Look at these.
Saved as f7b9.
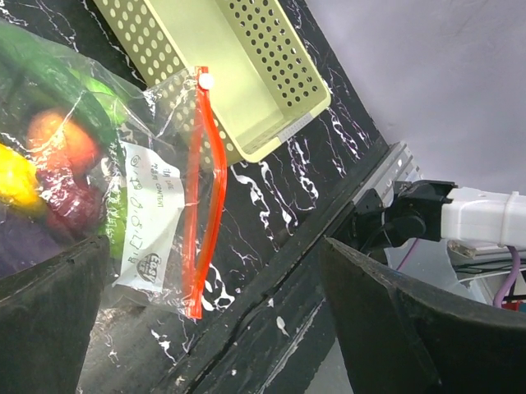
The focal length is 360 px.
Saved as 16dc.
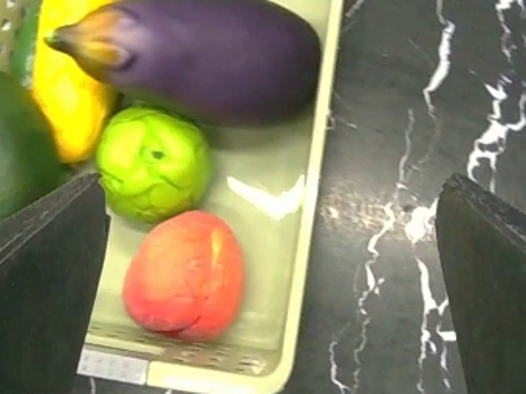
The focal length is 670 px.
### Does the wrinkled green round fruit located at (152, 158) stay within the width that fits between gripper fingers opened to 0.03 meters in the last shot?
no

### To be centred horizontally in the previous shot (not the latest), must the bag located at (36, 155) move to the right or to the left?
right

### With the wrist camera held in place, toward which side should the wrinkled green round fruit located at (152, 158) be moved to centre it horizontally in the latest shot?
right

